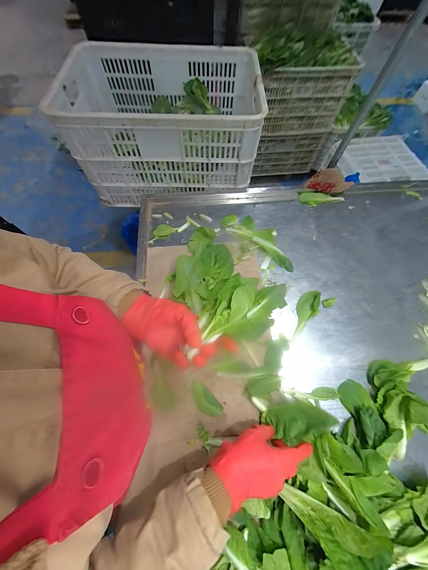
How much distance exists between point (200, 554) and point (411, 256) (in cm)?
72.5

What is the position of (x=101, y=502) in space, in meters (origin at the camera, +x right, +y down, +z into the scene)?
(-0.092, 0.177, 0.162)

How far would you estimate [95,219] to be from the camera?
1498 millimetres

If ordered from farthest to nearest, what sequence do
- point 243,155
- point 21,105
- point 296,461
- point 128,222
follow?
point 21,105
point 128,222
point 243,155
point 296,461

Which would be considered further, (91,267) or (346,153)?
(346,153)

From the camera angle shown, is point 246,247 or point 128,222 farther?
point 128,222

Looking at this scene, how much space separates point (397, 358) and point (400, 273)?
0.224 metres

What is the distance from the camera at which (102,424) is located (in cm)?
18.3

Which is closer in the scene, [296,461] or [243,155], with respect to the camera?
[296,461]

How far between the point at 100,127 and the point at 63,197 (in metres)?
1.321

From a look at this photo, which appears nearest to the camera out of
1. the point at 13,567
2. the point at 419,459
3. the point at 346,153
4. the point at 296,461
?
the point at 13,567

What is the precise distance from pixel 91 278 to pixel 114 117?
1.557 feet

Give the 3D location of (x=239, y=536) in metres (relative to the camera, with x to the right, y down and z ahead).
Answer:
(0.040, 0.397, 0.314)

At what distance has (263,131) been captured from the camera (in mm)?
1244

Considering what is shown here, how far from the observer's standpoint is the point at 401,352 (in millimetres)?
430

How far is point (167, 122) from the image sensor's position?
0.533 metres

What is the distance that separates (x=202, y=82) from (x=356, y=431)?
3.650 ft

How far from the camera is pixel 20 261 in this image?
192mm

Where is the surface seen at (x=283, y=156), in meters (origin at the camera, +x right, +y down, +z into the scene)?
(0.495, -0.915, 1.412)

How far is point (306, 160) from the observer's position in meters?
1.457

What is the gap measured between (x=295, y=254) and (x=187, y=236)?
30.0 cm

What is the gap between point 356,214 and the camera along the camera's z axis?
586 millimetres

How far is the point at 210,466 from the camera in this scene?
0.937 ft
